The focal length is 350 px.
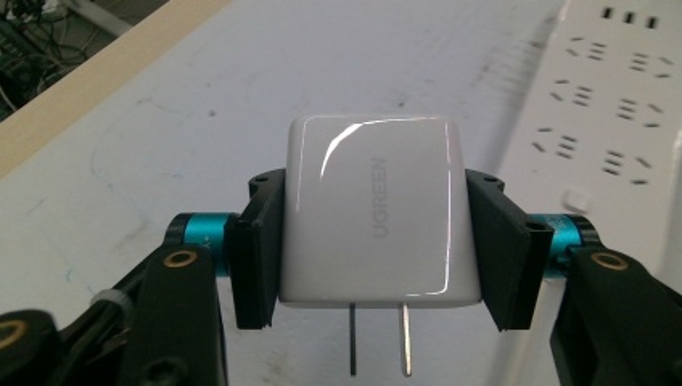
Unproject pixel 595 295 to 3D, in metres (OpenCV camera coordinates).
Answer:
(0.046, 0.019, 0.063)

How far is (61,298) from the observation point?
22.0 centimetres

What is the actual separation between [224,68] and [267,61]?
0.038 metres

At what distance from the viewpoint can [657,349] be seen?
0.172 feet

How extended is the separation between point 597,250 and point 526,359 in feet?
0.447

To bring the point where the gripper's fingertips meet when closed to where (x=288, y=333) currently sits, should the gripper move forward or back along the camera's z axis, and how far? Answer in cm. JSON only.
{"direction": "forward", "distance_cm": 8.5}

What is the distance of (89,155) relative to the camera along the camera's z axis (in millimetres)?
271

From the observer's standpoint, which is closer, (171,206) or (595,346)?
(595,346)

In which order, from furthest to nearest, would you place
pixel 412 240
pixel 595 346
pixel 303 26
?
1. pixel 303 26
2. pixel 412 240
3. pixel 595 346

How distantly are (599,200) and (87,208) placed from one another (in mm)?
328

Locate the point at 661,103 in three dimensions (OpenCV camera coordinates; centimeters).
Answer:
(19.8, -5.5, 21.4)

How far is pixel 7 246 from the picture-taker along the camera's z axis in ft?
0.788

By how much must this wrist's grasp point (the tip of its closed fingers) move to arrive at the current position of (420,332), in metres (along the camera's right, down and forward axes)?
(0.034, 0.069, 0.079)

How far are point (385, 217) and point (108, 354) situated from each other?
65 mm

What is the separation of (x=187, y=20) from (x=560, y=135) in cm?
33.9

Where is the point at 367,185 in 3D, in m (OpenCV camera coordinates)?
(0.007, -0.002, 0.094)

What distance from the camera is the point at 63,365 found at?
0.189 ft

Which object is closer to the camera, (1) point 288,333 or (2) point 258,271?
(2) point 258,271

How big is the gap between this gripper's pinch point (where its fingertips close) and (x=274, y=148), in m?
0.161

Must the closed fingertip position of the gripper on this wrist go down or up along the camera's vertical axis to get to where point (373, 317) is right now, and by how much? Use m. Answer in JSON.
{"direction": "down", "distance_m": 0.063}

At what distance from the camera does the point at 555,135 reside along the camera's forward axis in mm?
209

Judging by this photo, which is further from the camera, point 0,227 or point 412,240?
point 0,227

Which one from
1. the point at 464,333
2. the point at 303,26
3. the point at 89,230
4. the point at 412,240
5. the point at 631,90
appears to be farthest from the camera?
the point at 303,26

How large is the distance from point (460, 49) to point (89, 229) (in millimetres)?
314

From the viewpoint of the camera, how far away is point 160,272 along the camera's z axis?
0.221ft

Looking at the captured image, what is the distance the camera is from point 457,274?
0.086 m

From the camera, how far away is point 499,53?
0.929 ft
